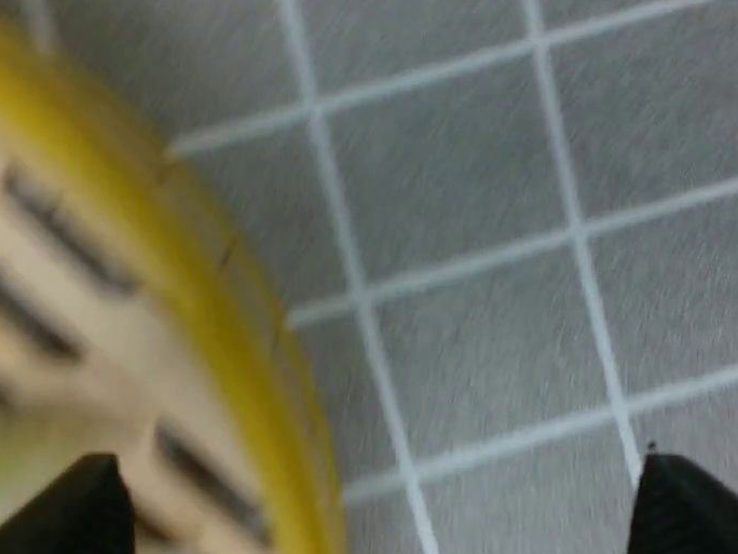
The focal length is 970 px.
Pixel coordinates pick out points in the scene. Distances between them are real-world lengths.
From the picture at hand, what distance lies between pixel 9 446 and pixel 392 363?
0.257 feet

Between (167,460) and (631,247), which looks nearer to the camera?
(167,460)

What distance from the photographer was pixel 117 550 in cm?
10.8

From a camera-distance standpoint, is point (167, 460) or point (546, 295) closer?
point (167, 460)

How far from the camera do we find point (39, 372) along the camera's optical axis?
17.6 cm

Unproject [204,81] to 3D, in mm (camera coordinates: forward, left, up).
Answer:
(199, 34, 40)

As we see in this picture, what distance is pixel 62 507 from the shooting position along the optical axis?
0.324 ft

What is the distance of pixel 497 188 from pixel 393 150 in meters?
0.02

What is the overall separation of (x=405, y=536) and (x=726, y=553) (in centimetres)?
12.8

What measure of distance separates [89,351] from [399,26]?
0.09 meters

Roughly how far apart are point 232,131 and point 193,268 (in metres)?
0.07

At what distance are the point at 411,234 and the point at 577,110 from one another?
43 millimetres

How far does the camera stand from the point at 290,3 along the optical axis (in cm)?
19.9

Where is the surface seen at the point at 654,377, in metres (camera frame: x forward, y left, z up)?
(0.213, -0.062, -0.022)

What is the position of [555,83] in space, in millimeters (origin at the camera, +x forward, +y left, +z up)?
(204, -39, 40)

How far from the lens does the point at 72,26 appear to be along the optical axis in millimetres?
196

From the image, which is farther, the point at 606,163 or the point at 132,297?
the point at 606,163

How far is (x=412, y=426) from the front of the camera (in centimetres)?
21.1

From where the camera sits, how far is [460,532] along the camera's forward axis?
21.5cm

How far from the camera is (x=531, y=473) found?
0.704 feet

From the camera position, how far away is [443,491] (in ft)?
0.70
